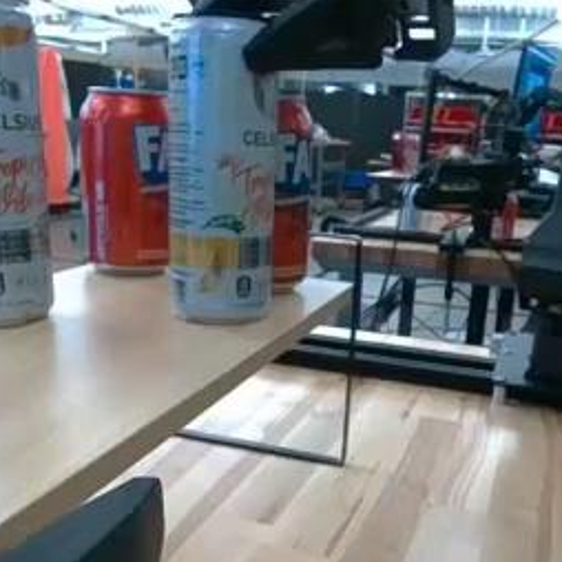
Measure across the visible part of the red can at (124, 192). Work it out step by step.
Physical size ≈ 11.8 cm
Endpoints: (123, 89), (126, 270)
Apparent size = √((126 - 123)² + (270 - 89)²) = 181 px
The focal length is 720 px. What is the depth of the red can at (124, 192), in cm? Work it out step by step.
Distance from the camera = focal length · physical size / apparent size = 720 · 11.8 / 181 = 46.9 cm
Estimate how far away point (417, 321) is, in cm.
265.2
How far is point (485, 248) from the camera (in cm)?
184.1
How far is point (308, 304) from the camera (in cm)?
45.3
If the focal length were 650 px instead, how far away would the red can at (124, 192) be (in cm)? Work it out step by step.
Distance from the camera = focal length · physical size / apparent size = 650 · 11.8 / 181 = 42.4 cm
